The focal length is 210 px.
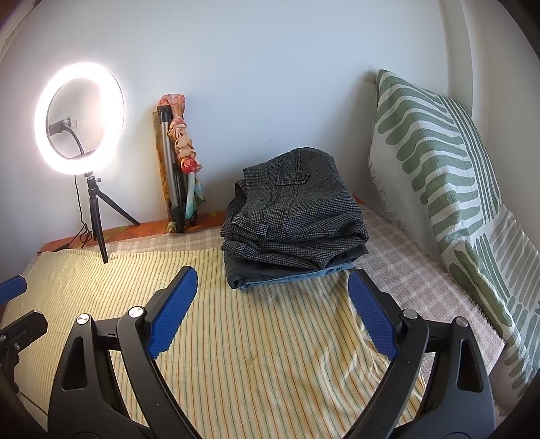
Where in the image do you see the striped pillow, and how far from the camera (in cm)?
(438,162), 35.0 cm

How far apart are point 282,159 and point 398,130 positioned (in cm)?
31.8

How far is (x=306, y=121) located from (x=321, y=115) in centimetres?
4.6

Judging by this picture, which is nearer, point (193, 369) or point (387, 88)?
point (193, 369)

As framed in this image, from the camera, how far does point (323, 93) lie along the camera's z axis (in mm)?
456

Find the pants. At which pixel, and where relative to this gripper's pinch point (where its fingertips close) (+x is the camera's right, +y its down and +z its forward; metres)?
(293, 206), offset (0.032, -0.049, 0.175)

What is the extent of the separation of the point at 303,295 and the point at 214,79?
1.527ft

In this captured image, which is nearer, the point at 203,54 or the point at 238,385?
the point at 238,385

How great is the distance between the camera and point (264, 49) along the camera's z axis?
0.365m

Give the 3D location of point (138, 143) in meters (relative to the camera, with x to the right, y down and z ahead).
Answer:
(-0.314, -0.168, 0.397)

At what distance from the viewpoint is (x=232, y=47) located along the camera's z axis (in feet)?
1.135

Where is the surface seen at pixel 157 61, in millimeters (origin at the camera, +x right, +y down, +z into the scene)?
(-251, -336, 313)

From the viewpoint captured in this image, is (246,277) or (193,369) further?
(246,277)

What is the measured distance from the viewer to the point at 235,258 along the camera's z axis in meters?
0.299

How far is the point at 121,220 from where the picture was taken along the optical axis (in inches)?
18.90

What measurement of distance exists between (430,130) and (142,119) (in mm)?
686

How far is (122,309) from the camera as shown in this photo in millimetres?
261

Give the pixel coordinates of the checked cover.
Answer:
(405, 270)

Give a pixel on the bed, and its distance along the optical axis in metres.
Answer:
[256, 358], 0.215 metres

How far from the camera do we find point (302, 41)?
369mm

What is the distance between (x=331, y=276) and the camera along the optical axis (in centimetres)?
33.4
